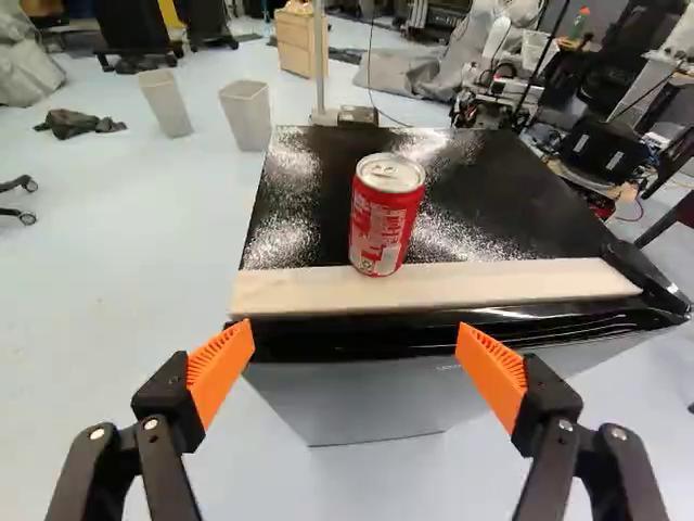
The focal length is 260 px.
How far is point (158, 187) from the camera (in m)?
1.630
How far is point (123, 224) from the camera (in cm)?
140.7
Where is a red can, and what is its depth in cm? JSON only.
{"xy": [385, 215], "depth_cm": 20.8}
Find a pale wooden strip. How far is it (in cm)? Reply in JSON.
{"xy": [455, 286], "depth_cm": 26.8}
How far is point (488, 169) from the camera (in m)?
0.419
